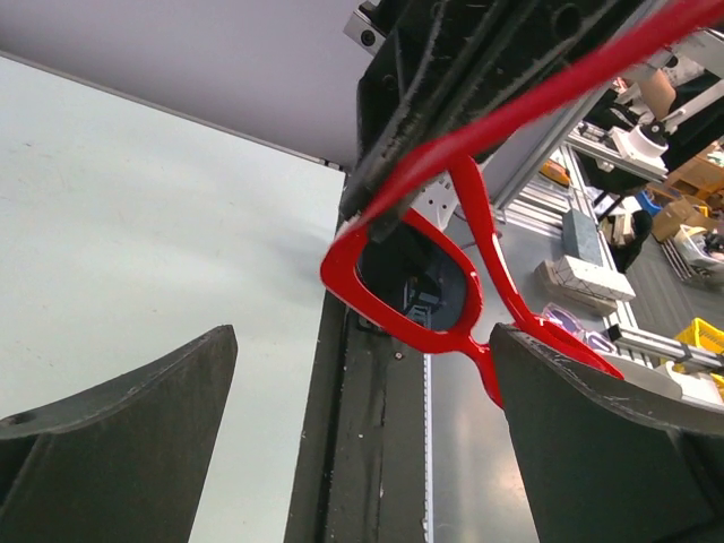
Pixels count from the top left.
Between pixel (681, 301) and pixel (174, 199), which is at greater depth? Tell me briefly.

The farther one is pixel (681, 301).

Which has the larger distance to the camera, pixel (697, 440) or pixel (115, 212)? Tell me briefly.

The farther one is pixel (115, 212).

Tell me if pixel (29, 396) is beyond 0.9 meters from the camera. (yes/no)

No

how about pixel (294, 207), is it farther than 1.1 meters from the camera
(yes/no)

No

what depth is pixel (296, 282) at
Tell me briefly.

Its depth is about 0.654 meters.

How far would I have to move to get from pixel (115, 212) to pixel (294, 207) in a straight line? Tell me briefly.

They're about 0.266 meters apart.

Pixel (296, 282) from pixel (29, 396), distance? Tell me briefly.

Roughly 0.338 meters in a straight line.

